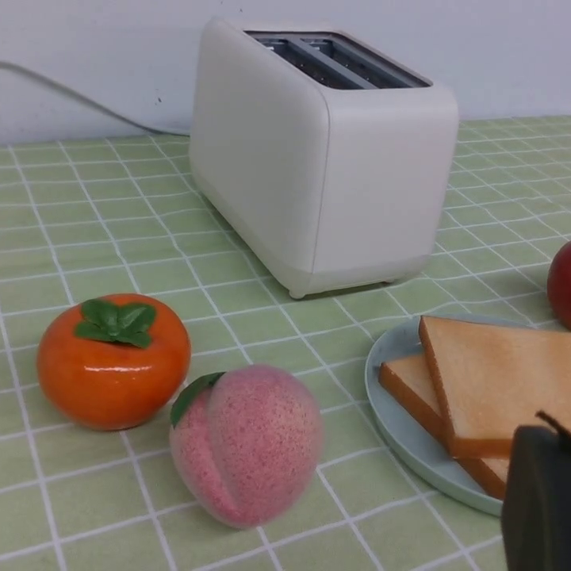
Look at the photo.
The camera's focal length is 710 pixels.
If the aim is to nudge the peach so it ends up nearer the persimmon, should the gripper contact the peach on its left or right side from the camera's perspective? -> Right
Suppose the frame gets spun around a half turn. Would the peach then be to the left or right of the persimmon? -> Left
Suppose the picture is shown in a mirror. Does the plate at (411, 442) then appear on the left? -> Yes
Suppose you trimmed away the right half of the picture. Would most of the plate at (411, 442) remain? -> No
